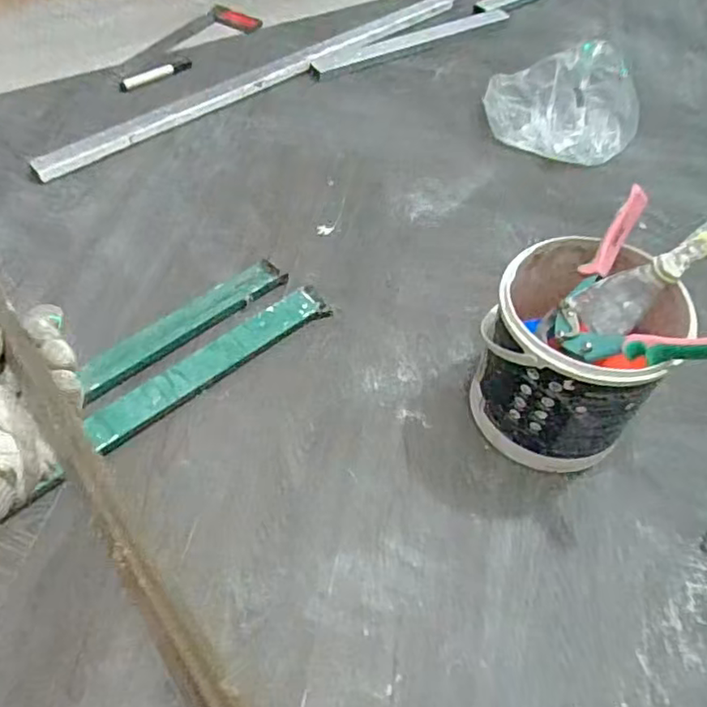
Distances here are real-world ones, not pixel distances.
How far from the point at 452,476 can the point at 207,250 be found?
0.45 m

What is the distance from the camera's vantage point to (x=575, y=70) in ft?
3.53

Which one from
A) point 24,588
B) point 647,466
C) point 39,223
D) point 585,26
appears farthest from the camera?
point 585,26

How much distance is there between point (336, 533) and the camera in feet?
2.12

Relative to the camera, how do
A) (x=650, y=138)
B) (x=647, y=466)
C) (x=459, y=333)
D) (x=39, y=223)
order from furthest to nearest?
1. (x=650, y=138)
2. (x=39, y=223)
3. (x=459, y=333)
4. (x=647, y=466)

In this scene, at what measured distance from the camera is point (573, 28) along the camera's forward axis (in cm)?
132.1

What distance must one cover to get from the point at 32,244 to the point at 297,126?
18.77 inches

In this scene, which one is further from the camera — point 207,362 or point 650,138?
point 650,138

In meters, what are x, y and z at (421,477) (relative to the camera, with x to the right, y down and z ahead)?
(0.074, 0.136, 0.689)

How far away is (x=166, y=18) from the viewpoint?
1.31 m

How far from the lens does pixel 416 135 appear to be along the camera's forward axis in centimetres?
108.5

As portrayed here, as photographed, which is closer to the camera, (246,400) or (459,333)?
(246,400)

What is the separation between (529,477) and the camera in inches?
27.39

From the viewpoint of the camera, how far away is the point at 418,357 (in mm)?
784

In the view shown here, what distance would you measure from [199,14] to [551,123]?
0.78 m

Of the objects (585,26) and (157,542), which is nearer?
(157,542)

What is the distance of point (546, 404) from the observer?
609mm

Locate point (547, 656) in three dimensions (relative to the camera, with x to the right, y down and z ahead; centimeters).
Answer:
(18.0, 28.1, 58.3)

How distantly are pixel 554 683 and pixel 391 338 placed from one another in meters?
0.41

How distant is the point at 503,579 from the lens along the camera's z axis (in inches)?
24.44

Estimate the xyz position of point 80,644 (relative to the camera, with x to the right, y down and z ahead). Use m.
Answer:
(-0.250, 0.266, 0.577)

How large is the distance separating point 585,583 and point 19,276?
77.6 centimetres

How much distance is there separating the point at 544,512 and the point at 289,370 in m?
0.33
